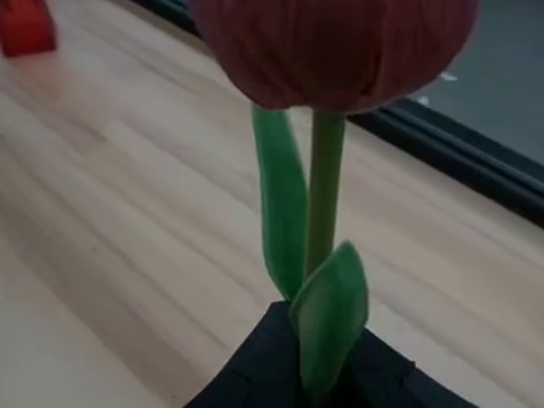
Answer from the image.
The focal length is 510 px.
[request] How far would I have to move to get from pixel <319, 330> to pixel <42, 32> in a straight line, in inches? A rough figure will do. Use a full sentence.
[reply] The distance separating pixel <319, 330> and pixel <42, 32> is roughly 20in.
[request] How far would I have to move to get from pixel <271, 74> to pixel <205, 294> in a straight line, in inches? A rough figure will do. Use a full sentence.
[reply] The distance separating pixel <271, 74> and pixel <205, 294> is roughly 11in.
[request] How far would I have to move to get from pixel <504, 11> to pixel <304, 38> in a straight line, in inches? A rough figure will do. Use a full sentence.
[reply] The distance separating pixel <504, 11> and pixel <304, 38> is roughly 94in.
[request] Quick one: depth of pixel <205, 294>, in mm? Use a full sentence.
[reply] In camera coordinates, pixel <205, 294> has a depth of 340mm.
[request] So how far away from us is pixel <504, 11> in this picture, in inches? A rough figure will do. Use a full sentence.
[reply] From the viewpoint of this photo, pixel <504, 11> is 84in away.
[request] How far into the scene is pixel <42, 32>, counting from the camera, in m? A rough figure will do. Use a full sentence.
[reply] The distance between the lens and pixel <42, 32> is 0.49m.
